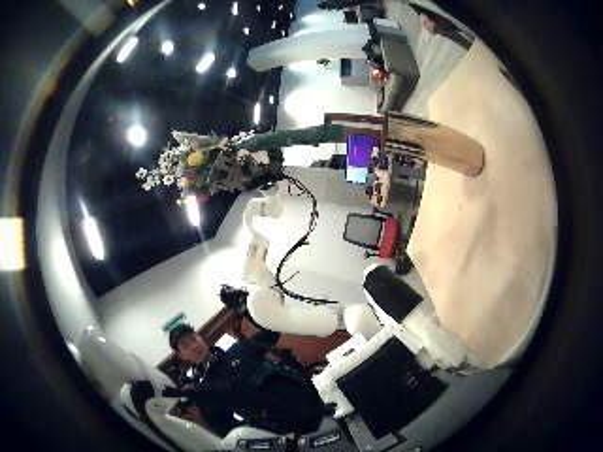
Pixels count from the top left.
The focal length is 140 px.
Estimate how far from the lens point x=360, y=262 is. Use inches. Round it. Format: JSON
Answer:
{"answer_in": 77}
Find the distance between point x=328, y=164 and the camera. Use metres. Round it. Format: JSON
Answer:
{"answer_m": 3.11}
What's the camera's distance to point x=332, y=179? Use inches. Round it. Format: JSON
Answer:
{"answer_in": 95}
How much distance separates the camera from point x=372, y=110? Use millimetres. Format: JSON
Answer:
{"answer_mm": 2813}
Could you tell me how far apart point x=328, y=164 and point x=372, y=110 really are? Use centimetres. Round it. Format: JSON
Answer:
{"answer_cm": 204}
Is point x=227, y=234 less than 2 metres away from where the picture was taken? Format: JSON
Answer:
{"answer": false}
